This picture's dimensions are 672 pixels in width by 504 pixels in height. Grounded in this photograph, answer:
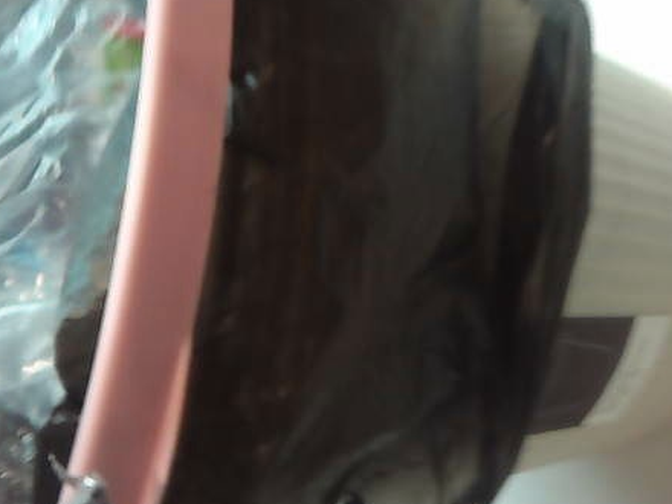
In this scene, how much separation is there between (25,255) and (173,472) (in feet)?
0.220

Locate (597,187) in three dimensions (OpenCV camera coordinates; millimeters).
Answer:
(85, -21, 233)

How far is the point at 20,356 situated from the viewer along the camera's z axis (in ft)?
0.430

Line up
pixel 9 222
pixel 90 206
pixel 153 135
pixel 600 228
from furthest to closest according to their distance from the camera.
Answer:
1. pixel 600 228
2. pixel 9 222
3. pixel 90 206
4. pixel 153 135

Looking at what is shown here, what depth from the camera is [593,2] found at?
1.195 feet

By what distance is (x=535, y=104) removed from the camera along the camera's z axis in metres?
0.166

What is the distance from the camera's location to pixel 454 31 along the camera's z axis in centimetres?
14.6

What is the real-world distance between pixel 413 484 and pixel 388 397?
34mm

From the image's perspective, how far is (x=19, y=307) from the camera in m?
0.141

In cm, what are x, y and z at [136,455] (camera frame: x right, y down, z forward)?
(-3.3, 3.4, 11.5)

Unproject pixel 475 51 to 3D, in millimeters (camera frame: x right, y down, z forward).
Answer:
(30, -43, 151)

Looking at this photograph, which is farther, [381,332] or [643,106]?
[643,106]

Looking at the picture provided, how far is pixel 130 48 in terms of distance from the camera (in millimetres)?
197

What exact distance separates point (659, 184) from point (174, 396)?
0.690ft

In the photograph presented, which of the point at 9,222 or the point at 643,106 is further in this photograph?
the point at 643,106

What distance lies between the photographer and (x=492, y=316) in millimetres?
173

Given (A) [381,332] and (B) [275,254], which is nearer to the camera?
(B) [275,254]

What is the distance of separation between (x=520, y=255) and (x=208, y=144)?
3.52 inches

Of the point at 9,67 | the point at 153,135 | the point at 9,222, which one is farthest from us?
the point at 9,67

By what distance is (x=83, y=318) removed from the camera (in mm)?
123

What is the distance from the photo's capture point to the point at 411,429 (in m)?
0.160

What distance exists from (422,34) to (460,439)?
0.098 metres

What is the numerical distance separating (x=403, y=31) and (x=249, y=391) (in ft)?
0.247
